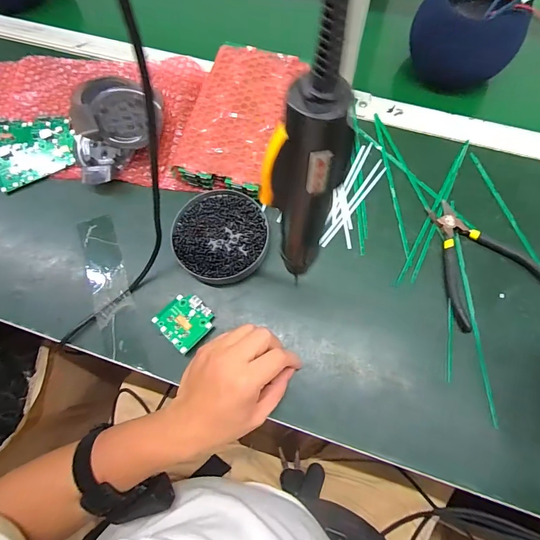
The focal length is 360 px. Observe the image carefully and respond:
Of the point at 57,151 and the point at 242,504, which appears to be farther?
the point at 57,151

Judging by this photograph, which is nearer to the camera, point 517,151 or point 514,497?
point 514,497

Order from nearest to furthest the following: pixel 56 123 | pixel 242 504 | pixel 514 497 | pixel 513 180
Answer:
pixel 514 497
pixel 242 504
pixel 513 180
pixel 56 123

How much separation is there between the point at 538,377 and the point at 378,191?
0.265 m

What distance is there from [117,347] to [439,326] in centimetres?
35.9

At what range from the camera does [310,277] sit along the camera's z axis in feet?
1.358

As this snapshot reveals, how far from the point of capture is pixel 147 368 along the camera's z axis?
15.72 inches

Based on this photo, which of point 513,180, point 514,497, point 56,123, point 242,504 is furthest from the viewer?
point 56,123

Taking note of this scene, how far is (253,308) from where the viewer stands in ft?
1.341

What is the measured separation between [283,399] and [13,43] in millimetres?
696

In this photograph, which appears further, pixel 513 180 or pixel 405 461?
pixel 513 180

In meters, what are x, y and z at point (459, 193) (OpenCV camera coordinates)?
(0.232, -0.094, 0.439)

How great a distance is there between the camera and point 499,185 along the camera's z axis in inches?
17.38

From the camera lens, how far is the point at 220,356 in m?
0.344

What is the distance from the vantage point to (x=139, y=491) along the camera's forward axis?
37.9cm

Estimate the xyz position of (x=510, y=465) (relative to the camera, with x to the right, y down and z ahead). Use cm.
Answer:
(23.2, 18.8, 34.5)

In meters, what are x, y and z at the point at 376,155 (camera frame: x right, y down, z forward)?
(0.137, -0.148, 0.462)

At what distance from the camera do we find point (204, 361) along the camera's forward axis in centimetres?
35.0

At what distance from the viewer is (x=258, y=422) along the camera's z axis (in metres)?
0.349

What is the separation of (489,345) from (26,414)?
58.8 cm

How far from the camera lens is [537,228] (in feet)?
1.377

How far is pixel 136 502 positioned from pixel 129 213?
1.068 feet

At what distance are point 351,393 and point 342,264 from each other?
144 mm
